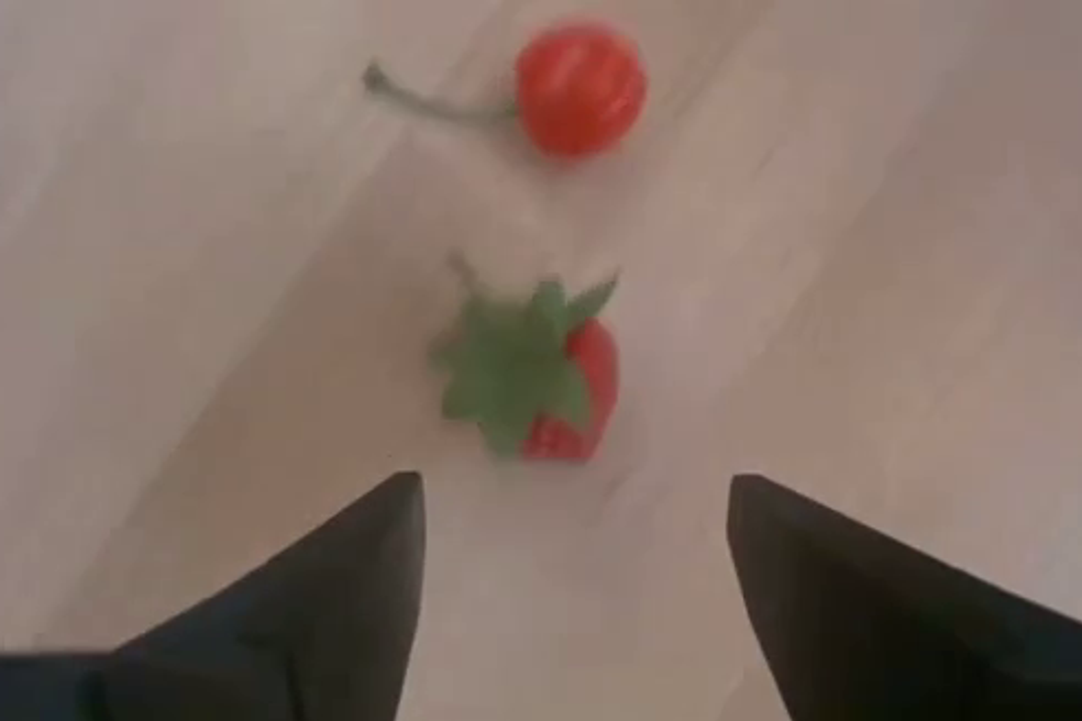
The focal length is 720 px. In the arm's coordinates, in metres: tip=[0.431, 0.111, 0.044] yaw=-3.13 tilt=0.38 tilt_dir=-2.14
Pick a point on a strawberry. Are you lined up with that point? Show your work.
Strawberry: pixel (528, 355)
Going straight down, the gripper lands at: (491, 463)
Error right in the picture ≈ 0.002 m
Error up in the picture ≈ 0.025 m
Picture right, in the arm's axes = (cos(yaw), sin(yaw)) = (cos(-3.13), sin(-3.13)) = (-1.000, -0.012)
Picture up, in the arm's axes = (-sin(yaw), cos(yaw)) = (0.012, -1.000)
Move = error right × picture right + error up × picture up = 0.002 × (-1.000, -0.012) + 0.025 × (0.012, -1.000) = (-0.002, -0.025) m
Target = tip + move = (0.431, 0.111) + (-0.002, -0.025) = (0.429, 0.086) m
Length of the move = √((-0.002)² + (-0.025)²) = 0.025 m
Lined up (within 0.02 m)? 0.025 ≥ 0.02, so no
